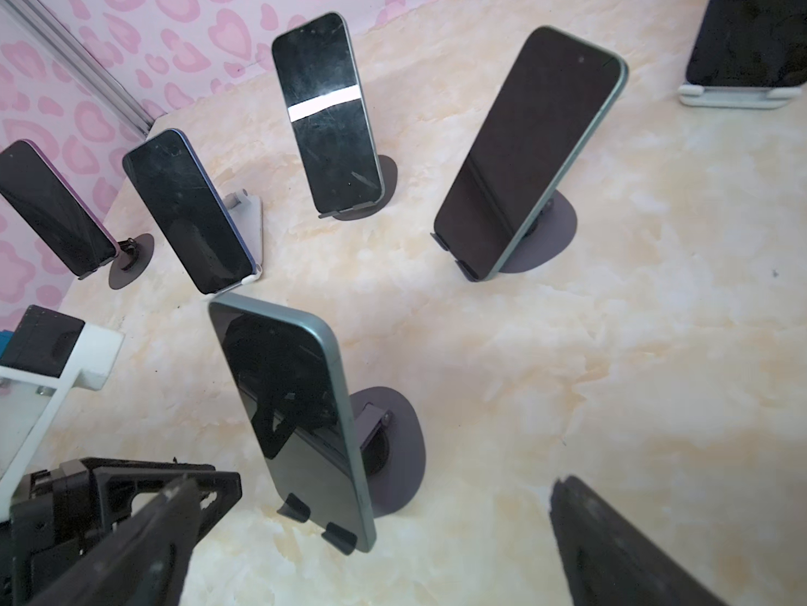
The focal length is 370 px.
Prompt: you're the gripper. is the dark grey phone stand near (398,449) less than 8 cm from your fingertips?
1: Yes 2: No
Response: 2: No

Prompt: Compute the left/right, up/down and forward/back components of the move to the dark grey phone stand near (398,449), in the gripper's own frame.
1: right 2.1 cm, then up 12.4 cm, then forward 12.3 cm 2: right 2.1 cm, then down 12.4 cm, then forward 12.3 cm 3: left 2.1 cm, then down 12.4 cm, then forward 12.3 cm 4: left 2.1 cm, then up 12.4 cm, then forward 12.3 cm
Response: 2: right 2.1 cm, then down 12.4 cm, then forward 12.3 cm

